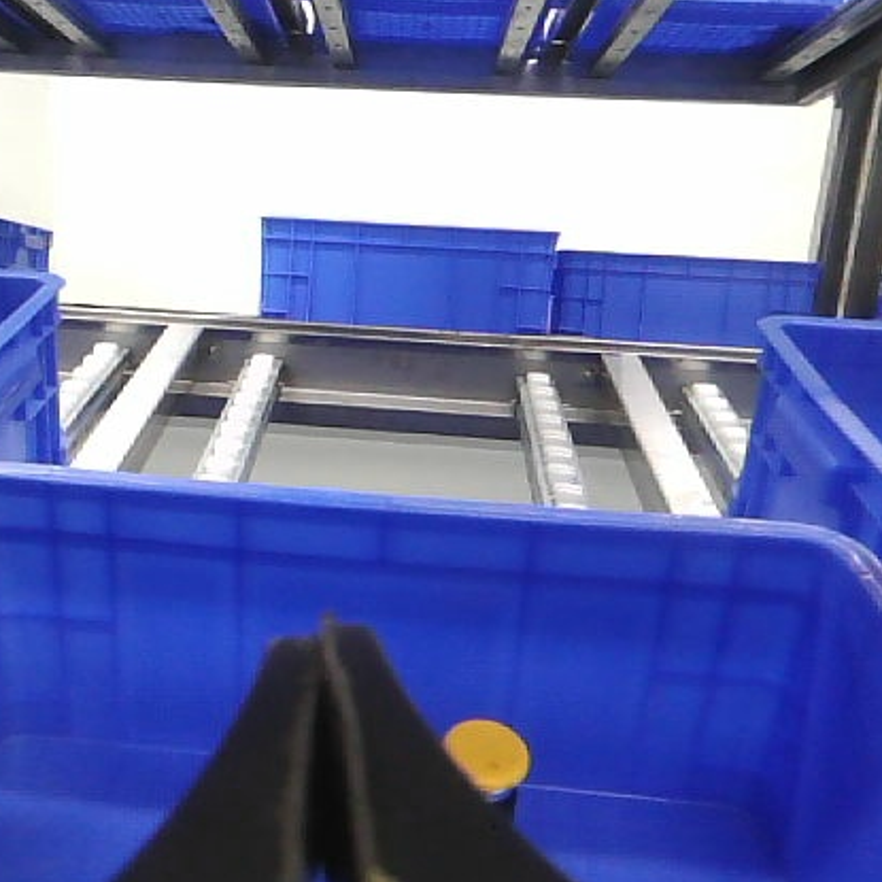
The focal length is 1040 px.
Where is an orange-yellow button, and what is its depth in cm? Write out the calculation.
Location: (485, 747)
Edges: (460, 724), (520, 784)
Size in pixels = √((520 - 460)² + (784 - 724)²) = 85 px
Actual size ≈ 3.7 cm
Distance from the camera = focal length · actual size / size in pixels = 1040 · 3.7 / 85 = 45.3 cm
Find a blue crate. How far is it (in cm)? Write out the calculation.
Location: (347, 273)
Edges: (262, 268), (551, 284)
Size in pixels = √((551 - 262)² + (284 - 268)²) = 289 px
Actual size ≈ 41.9 cm
Distance from the camera = focal length · actual size / size in pixels = 1040 · 41.9 / 289 = 150.8 cm
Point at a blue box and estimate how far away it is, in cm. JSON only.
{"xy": [3, 693], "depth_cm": 55.3}
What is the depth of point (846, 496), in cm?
59.7
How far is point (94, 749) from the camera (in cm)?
56.3
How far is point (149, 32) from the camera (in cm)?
204.4
